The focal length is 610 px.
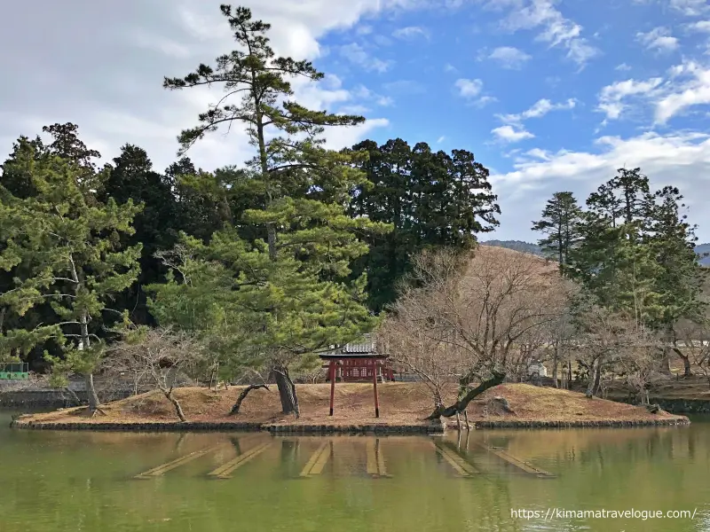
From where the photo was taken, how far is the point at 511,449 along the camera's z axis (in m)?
15.5

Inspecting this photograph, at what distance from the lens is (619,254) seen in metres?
30.7

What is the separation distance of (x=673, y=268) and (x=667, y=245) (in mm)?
1547

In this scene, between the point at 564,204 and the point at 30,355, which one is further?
the point at 564,204

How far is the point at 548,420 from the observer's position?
68.3 feet

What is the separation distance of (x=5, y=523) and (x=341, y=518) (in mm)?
4523

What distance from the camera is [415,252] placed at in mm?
33469

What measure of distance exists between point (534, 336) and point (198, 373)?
46.0 feet

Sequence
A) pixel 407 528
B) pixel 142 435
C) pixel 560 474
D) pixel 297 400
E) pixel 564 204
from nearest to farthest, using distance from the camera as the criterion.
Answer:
pixel 407 528 < pixel 560 474 < pixel 142 435 < pixel 297 400 < pixel 564 204

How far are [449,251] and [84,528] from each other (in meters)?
26.5

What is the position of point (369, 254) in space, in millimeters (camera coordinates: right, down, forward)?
(841, -688, 35188)

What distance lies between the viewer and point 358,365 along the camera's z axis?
66.4 feet

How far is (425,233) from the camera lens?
3469cm

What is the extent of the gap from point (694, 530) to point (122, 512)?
25.3ft

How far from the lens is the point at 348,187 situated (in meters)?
20.4

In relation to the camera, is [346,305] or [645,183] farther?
[645,183]

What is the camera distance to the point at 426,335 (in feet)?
69.6

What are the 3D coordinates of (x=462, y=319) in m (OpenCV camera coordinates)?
(3.57, 1.78, 20.27)

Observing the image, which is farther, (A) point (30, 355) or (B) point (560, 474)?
(A) point (30, 355)

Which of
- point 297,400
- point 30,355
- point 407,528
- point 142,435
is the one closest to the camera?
point 407,528

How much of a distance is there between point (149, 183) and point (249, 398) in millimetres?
22567

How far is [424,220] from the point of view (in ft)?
113

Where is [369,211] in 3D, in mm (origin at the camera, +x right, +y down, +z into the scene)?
(900, -3356, 37656)
